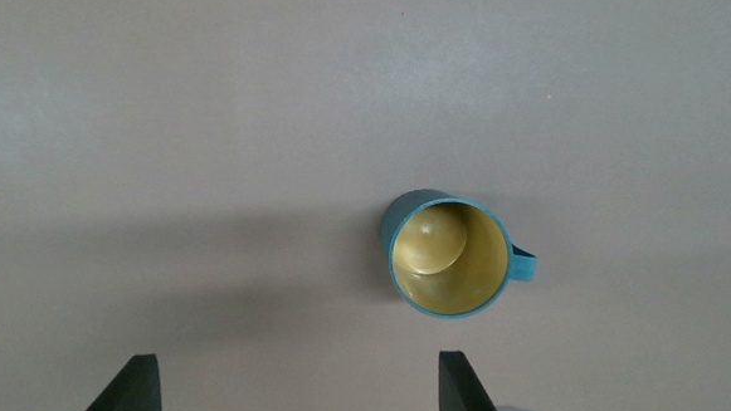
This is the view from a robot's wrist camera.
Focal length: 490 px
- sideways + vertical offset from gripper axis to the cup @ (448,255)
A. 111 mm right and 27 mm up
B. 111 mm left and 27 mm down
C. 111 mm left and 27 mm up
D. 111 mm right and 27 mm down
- D
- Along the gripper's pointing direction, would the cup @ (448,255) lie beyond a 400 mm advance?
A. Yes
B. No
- B
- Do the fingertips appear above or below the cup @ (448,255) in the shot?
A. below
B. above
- A
